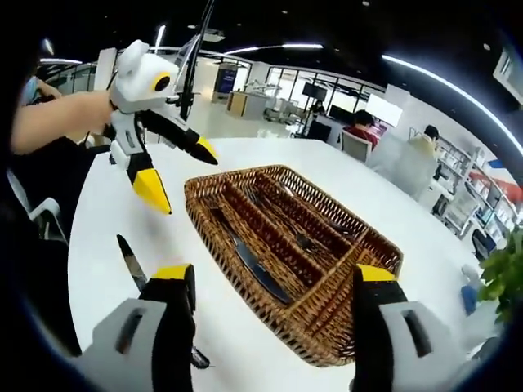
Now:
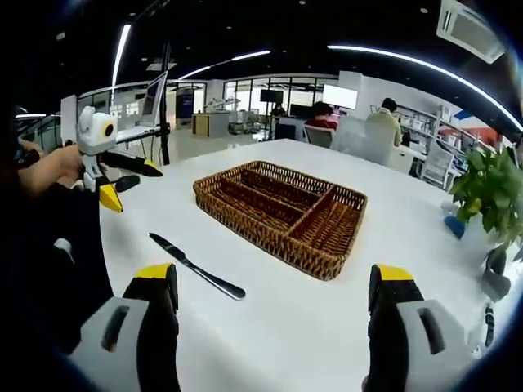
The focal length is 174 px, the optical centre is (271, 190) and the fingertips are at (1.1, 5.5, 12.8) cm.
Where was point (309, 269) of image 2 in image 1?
[303, 354]
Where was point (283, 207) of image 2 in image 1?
[297, 254]
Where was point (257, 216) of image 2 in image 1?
[258, 252]
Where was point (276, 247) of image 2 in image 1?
[269, 317]
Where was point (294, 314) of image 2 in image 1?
out of view
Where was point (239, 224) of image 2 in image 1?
[229, 263]
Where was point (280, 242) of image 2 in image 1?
[277, 317]
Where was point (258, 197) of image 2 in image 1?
[267, 226]
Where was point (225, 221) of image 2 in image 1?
[213, 249]
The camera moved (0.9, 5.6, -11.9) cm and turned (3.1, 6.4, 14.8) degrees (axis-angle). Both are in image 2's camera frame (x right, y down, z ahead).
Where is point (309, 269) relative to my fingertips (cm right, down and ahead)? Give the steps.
Same point in image 1: (303, 354)
Lens distortion: too large to triangulate
Depth by eye ≈ 23.9 cm
Right of the camera ≈ 5.8 cm
Down from the camera ≈ 11.9 cm
Offset = (right, down, depth) − fingertips = (5.8, 11.9, 23.9) − (1.1, 5.5, 12.8) = (4.7, 6.4, 11.1) cm
Between the fingers? no
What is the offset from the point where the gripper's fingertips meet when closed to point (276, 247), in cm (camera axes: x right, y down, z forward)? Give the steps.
Same point in image 1: (269, 317)
Lens distortion: too large to triangulate
Depth by eye ≈ 26.6 cm
Right of the camera ≈ 0.9 cm
Down from the camera ≈ 9.0 cm
Offset = (right, down, depth) − fingertips = (0.9, 9.0, 26.6) − (1.1, 5.5, 12.8) = (-0.2, 3.5, 13.8) cm
Between the fingers? no
